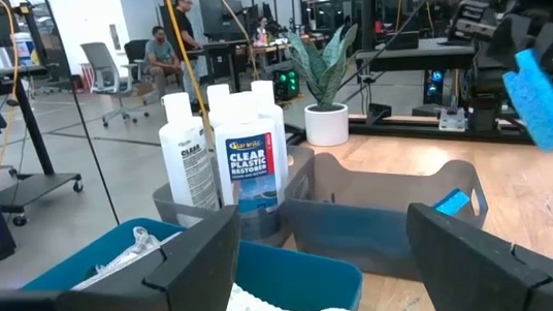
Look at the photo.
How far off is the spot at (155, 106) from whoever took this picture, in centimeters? Around 521.8 cm.
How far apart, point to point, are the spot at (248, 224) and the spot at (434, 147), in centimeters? Estimated: 45.5 cm.
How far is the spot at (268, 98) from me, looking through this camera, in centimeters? About 40.9 cm from the camera.
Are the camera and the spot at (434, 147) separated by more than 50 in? no
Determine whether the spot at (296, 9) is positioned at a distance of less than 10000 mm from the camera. yes
